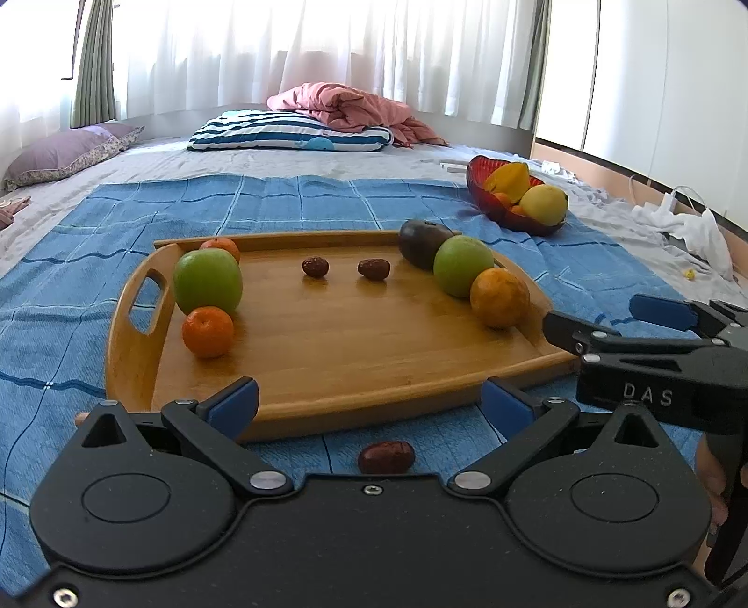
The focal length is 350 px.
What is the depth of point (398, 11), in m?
1.279
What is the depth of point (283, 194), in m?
0.556
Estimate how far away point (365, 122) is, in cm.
110.4
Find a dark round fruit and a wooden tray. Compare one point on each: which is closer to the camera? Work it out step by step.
Dark round fruit: pixel (423, 243), depth ≈ 35.9 cm
Wooden tray: pixel (327, 356), depth ≈ 24.7 cm
Depths: 24.7 < 35.9
Closer: wooden tray
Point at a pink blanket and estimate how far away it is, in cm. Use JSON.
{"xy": [346, 110], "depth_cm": 107.0}
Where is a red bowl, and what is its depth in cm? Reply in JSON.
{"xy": [506, 215], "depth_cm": 55.7}
